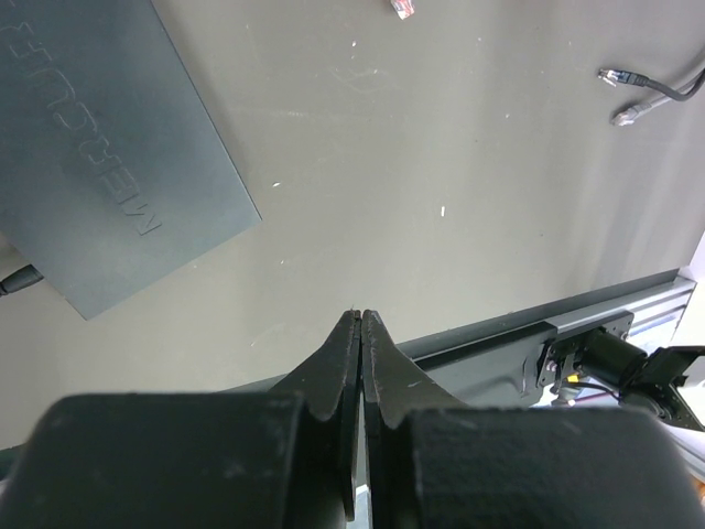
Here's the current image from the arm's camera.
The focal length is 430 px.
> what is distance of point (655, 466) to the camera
30 mm
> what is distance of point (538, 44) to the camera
324 mm
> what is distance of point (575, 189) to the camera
427 mm
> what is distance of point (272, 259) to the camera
277 mm
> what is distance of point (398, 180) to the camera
305 mm
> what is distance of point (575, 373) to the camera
574 mm
